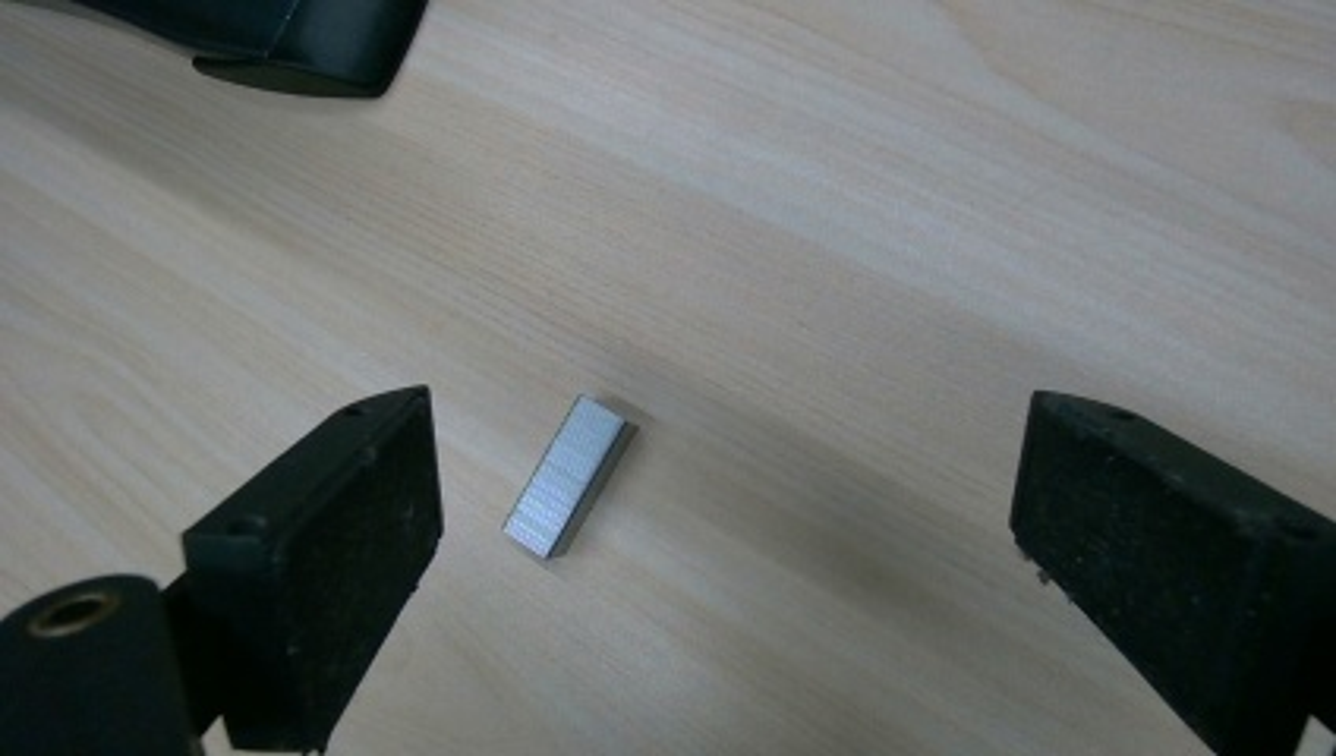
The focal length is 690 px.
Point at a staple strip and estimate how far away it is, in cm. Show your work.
Position in the image: (571, 474)
Edge pixels: (527, 550), (608, 411)
Span in pixels = sqrt((608 - 527)^2 + (550 - 411)^2) = 161 px
Real span: about 3.4 cm
Depth = focal length * real span / span in pixels = 690 * 3.4 / 161 = 14.6 cm
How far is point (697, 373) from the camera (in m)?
0.154
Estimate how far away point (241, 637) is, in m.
0.061
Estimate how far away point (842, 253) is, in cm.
15.1
